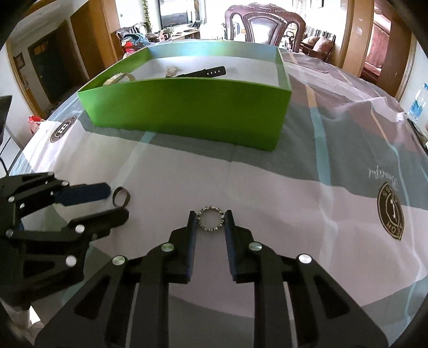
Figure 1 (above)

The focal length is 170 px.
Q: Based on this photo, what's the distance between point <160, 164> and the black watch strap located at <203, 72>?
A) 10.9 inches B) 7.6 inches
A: B)
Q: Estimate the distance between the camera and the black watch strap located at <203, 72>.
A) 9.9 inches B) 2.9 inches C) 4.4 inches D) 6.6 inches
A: A)
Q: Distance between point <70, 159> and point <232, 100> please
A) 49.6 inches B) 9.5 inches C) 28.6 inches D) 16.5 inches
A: B)
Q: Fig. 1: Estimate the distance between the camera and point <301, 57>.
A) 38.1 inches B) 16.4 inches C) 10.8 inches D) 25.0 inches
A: B)
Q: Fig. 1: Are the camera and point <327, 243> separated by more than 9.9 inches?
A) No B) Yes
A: A)
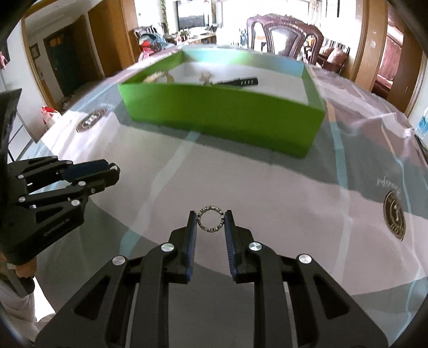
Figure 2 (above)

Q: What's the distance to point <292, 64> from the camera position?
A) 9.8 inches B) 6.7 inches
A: A)
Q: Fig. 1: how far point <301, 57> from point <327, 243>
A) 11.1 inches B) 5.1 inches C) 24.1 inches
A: C)
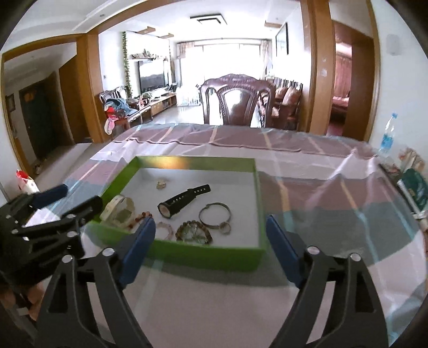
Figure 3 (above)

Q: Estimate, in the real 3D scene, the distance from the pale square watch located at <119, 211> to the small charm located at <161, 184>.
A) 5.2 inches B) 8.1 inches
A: A)
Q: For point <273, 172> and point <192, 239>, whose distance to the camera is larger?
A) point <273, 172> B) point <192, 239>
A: A)
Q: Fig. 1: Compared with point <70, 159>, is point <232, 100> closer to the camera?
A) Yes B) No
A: A)
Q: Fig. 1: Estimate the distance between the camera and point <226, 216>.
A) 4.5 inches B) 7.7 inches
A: A)
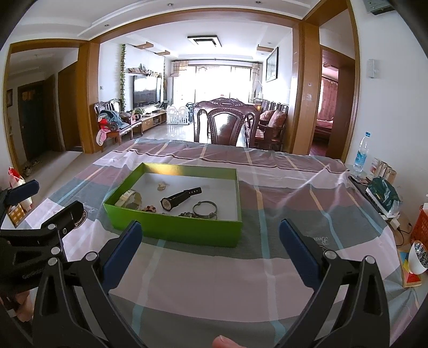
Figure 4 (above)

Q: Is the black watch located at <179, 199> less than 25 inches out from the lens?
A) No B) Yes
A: B)
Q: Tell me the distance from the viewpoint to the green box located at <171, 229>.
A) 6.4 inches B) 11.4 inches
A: B)
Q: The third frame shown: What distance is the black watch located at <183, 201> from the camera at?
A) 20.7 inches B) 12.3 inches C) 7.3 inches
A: B)
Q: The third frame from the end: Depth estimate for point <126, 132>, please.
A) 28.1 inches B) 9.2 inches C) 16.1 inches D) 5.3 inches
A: B)
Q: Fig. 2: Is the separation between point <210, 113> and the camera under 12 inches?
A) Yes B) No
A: A)
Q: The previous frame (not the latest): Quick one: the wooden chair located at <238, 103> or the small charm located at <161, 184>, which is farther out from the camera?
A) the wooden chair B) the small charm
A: A)
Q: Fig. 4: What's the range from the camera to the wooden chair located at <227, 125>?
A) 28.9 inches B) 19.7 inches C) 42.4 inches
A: C)
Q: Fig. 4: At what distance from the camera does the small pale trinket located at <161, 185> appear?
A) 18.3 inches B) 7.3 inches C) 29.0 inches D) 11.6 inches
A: A)
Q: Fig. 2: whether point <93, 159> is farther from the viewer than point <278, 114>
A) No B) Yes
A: B)
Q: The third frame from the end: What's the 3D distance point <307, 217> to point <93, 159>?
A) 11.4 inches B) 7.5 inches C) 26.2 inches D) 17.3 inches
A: A)
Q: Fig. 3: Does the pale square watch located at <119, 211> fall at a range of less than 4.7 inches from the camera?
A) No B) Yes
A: A)
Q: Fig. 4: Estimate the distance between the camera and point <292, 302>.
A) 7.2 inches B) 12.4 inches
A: A)
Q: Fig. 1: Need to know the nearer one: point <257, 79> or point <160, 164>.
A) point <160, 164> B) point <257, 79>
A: A)
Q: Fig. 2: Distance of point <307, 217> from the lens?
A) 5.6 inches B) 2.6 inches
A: A)
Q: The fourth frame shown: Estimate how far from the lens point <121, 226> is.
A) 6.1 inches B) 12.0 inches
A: B)
